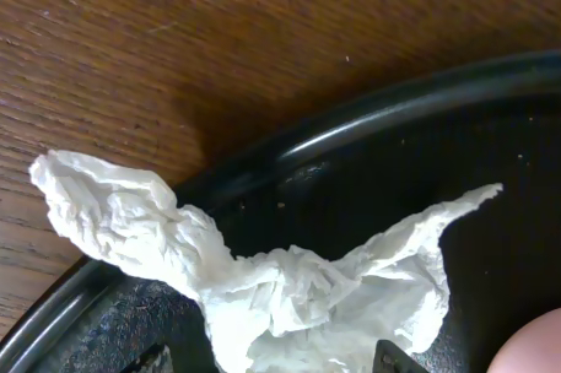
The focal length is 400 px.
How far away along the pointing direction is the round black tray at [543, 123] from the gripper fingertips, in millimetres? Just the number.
38

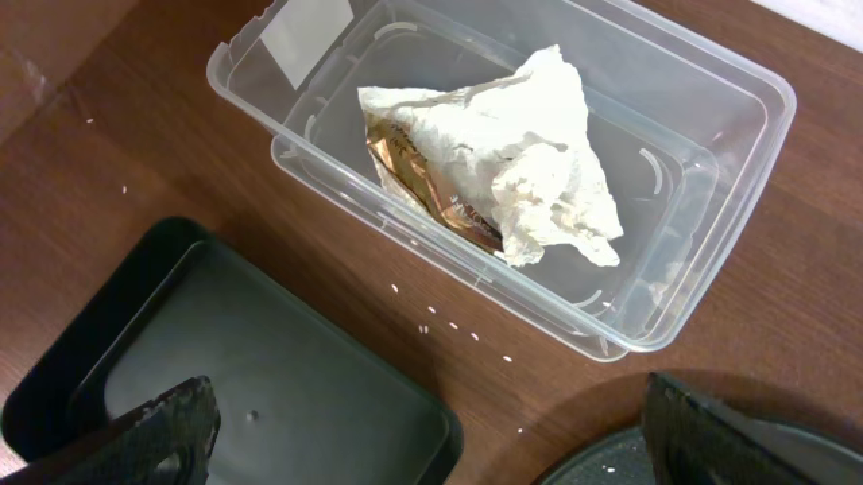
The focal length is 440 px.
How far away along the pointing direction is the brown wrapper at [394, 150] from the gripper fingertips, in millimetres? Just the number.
265

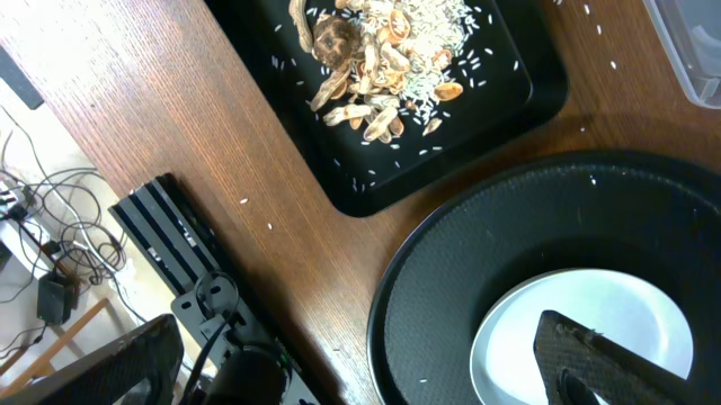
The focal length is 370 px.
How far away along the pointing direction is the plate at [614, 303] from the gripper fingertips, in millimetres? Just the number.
178

